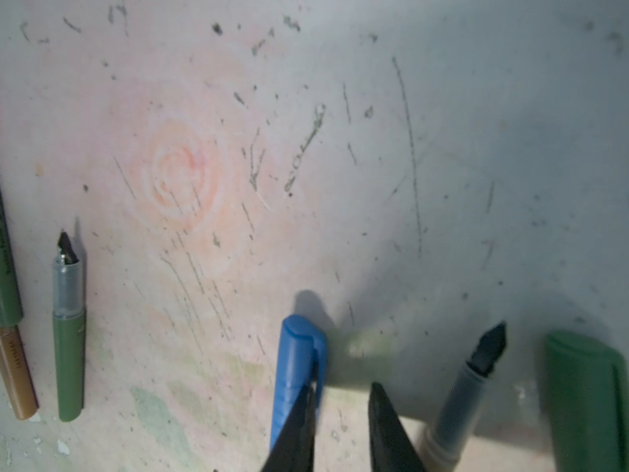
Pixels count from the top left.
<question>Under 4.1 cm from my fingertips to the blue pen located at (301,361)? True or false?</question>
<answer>true</answer>
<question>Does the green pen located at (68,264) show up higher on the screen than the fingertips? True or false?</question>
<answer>True.</answer>
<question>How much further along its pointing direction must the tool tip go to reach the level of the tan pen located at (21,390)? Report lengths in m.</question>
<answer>Approximately 0.06 m.</answer>
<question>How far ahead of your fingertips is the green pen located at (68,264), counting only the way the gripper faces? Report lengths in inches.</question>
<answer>2 in.</answer>
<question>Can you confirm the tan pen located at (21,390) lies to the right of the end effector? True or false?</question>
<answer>false</answer>
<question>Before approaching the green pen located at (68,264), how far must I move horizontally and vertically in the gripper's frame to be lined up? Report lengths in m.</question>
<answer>It's 0.13 m left and 0.02 m up in the gripper's frame.</answer>
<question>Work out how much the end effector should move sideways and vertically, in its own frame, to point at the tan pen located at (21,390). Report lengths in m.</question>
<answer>Aligning the claw with the tan pen located at (21,390) in the end effector's frame takes 0.22 m left and 0.08 m down.</answer>
